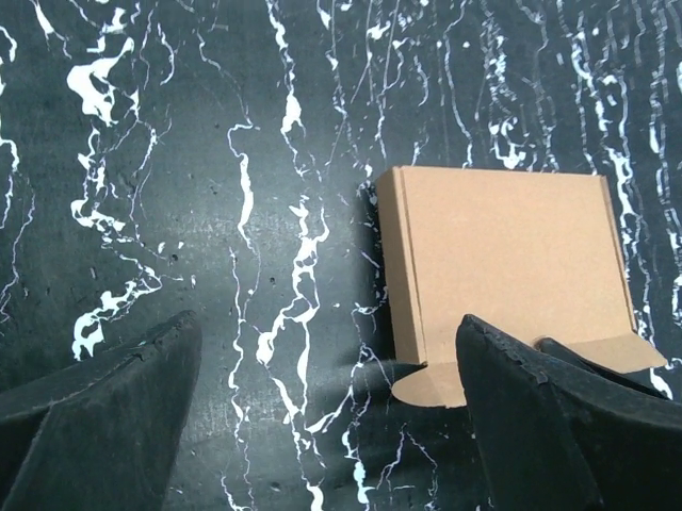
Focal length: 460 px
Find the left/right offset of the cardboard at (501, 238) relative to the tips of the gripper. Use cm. Looks like 12.0 cm to the right.
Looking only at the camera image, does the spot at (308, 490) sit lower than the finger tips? Yes.
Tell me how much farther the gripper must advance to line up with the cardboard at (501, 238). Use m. About 0.138 m along the axis.
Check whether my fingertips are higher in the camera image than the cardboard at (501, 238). No.
